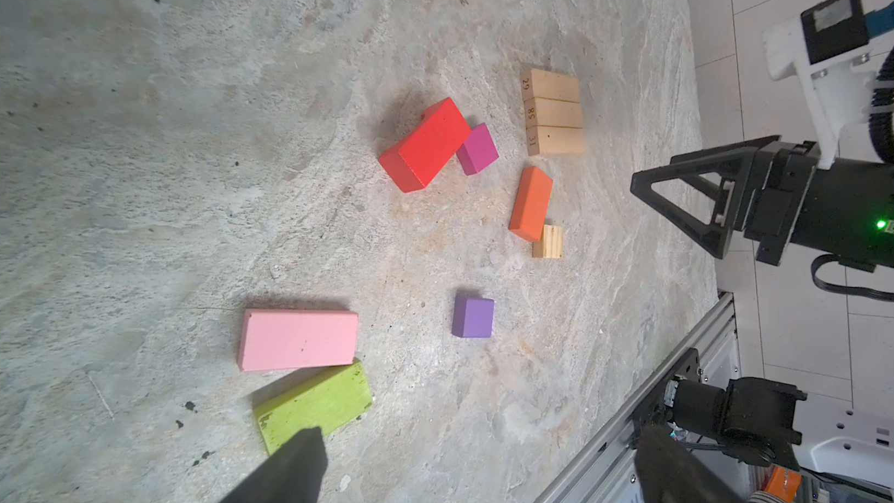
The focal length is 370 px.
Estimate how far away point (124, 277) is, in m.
0.17
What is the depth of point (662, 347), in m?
0.53
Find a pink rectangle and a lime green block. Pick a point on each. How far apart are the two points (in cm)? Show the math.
Pink rectangle: pixel (289, 339), depth ≈ 20.5 cm
Lime green block: pixel (326, 400), depth ≈ 21.7 cm
Offset across the image ≈ 4.0 cm
Depth offset = 21.7 − 20.5 = 1.2 cm
Straight-line distance = √(offset across the image² + depth offset²) = √(4.0² + 1.2²) = 4.2 cm
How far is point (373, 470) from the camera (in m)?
0.25
